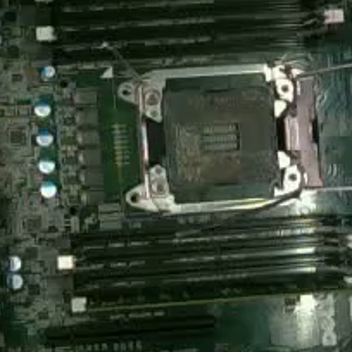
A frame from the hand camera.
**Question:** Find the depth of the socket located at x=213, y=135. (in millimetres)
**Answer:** 367 millimetres

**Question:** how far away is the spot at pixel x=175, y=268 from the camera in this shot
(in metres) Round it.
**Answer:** 0.36 metres

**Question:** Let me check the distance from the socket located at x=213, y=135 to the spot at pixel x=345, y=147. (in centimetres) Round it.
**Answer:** 7 centimetres

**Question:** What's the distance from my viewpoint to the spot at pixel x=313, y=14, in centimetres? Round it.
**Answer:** 37 centimetres

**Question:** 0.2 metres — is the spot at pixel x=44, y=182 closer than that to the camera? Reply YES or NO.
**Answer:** NO

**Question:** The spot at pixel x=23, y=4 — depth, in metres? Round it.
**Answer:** 0.35 metres

